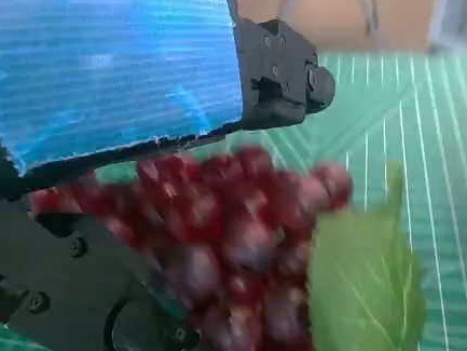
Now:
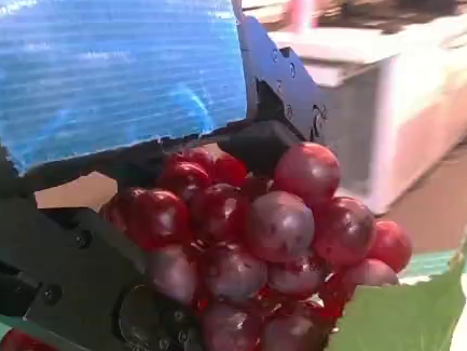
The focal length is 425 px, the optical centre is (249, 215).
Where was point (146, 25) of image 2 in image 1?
moved
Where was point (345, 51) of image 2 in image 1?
out of view
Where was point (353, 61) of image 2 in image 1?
out of view
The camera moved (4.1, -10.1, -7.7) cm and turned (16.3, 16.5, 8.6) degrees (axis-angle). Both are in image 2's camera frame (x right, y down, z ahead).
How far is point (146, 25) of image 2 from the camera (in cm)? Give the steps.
In image 1: it moved, so can't triangulate
Estimated depth: about 6.5 cm
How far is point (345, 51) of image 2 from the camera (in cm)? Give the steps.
In image 1: out of view, so can't triangulate
Estimated depth: about 162.4 cm
